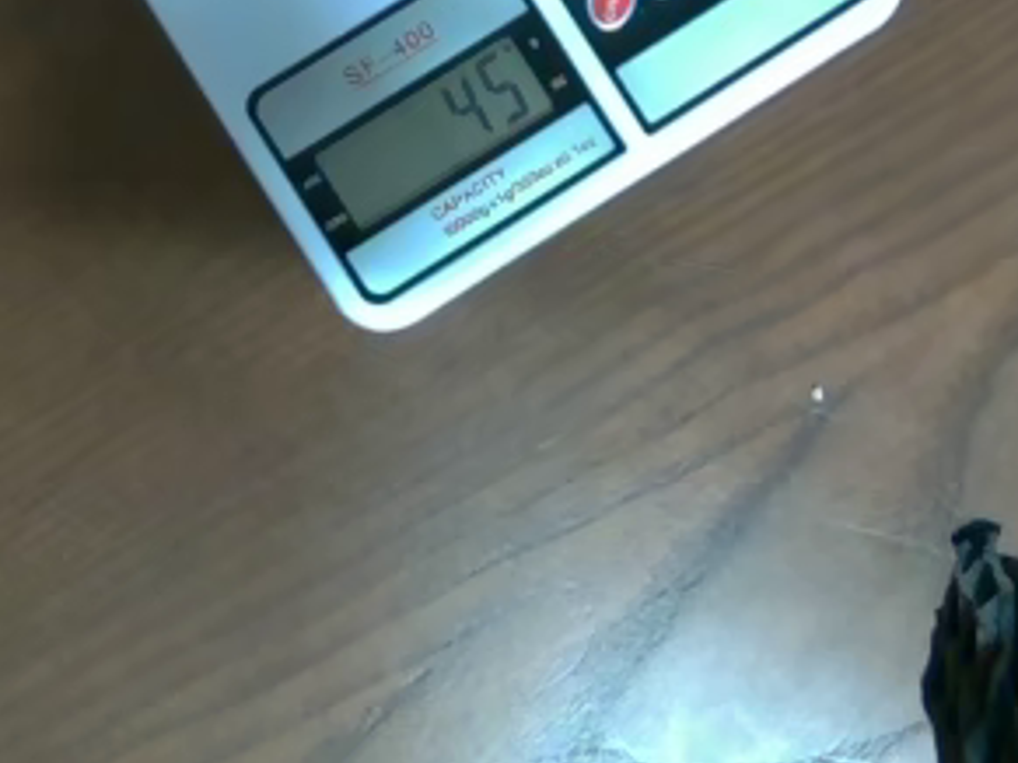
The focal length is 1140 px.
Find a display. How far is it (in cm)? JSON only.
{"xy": [488, 99], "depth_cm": 25.5}
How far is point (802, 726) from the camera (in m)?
0.25
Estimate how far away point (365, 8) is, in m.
0.26
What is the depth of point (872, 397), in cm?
26.1
